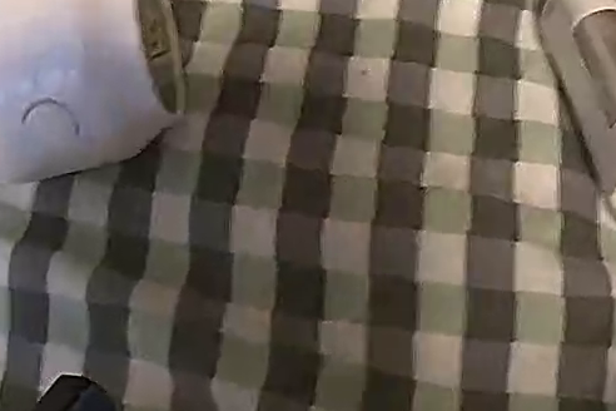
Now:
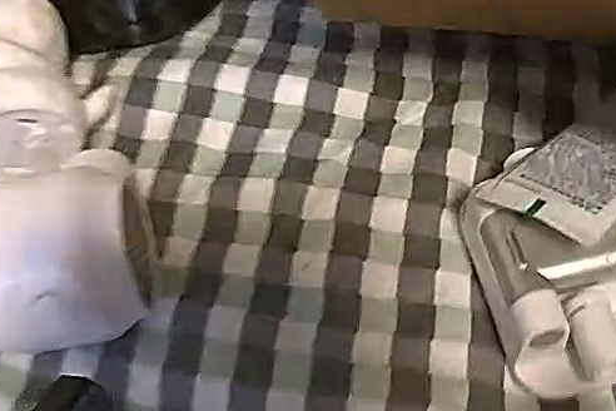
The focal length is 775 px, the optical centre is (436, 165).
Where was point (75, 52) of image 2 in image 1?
out of view
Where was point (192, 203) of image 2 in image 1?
[224, 2]
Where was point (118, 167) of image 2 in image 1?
out of view
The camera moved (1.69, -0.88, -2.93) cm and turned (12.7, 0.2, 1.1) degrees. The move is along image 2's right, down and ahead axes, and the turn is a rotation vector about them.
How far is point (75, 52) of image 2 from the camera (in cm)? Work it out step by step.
In image 1: out of view, so can't triangulate
Estimated depth ≈ 23.7 cm
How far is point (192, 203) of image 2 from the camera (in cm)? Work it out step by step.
In image 1: (224, 2)
Lens distortion: too large to triangulate
Estimated depth ≈ 20.5 cm
